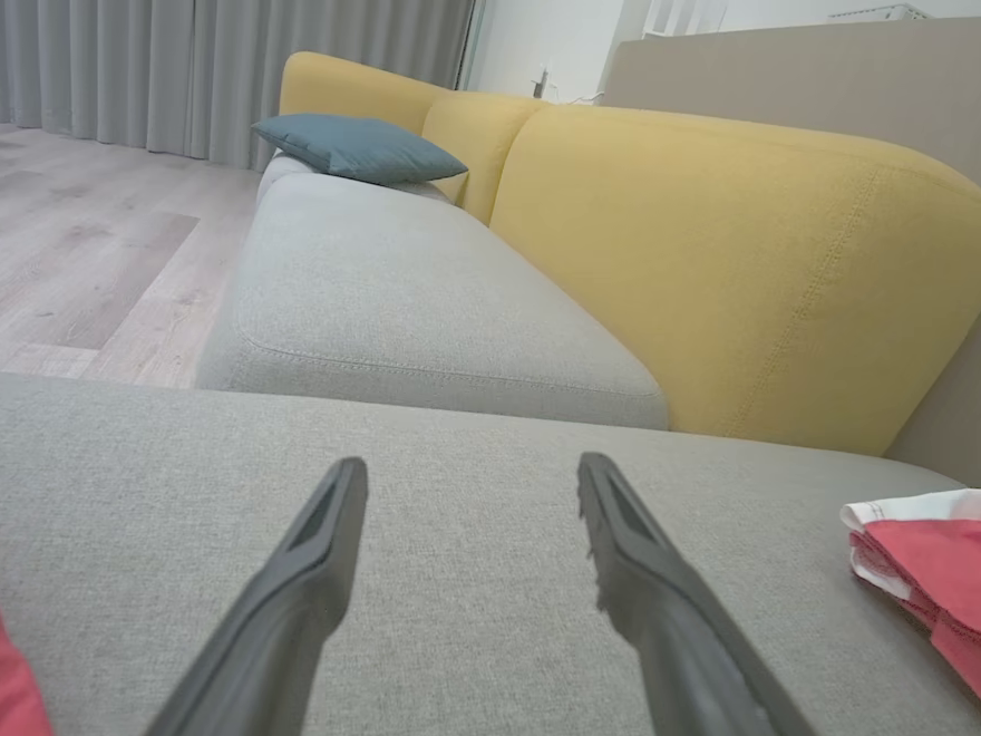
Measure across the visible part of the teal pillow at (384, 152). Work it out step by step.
Physical size ≈ 65.5 cm
Edge pixels: (253, 126), (466, 169)
Size in pixels = sqrt((466 - 253)^2 + (169 - 126)^2) = 217 px
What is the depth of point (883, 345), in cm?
63.5
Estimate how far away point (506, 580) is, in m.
0.264
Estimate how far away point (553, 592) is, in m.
0.263
